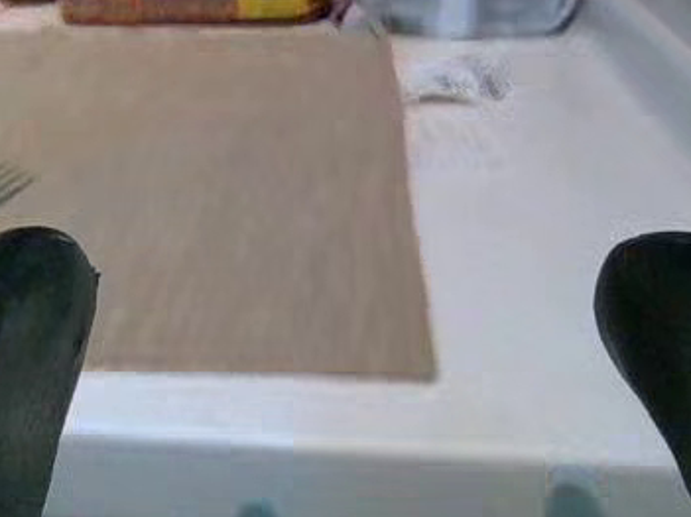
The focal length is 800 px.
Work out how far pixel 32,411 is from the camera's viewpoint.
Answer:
7.9cm
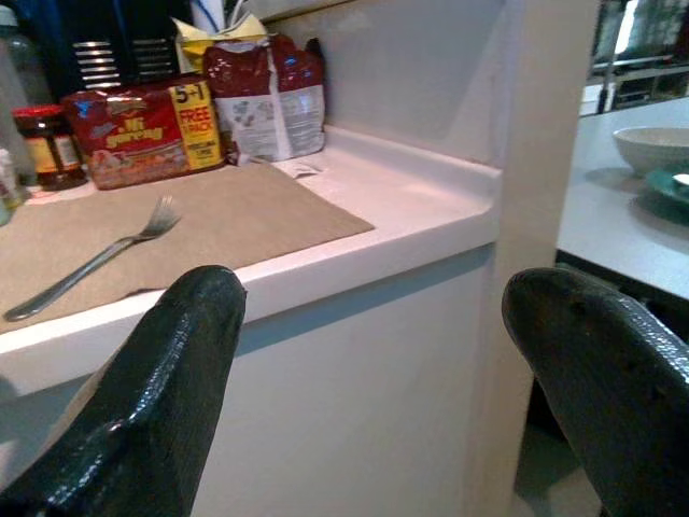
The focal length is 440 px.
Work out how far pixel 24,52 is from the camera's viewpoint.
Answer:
59.7cm
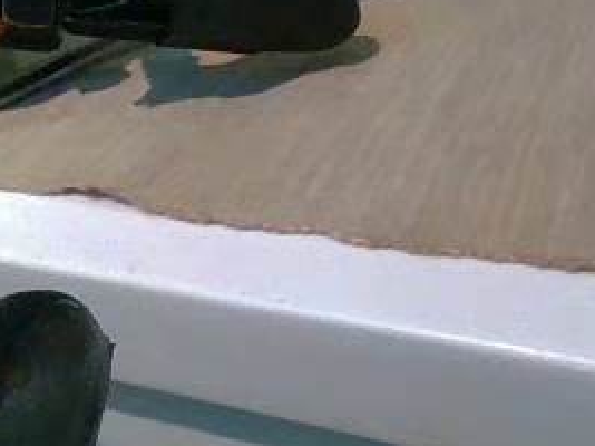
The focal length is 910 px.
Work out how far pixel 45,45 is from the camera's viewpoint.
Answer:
22.3cm
